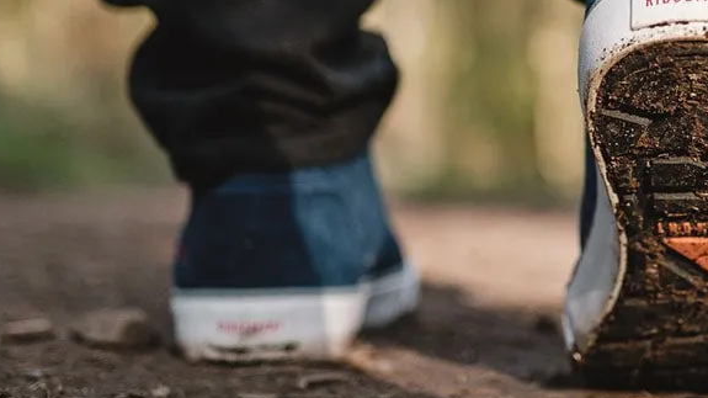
> how far away is the spot at pixel (596, 277) from the camera in this shot
In inches, please.
31.5
> From this vantage point, how far off is the small pebble located at (115, 329) in inches?
37.7
> Compared with the spot at pixel (697, 142), is the spot at pixel (330, 316) closer to the camera?
Nope.
> So how far away from us is the spot at pixel (692, 21) in this picture in inches?
28.6
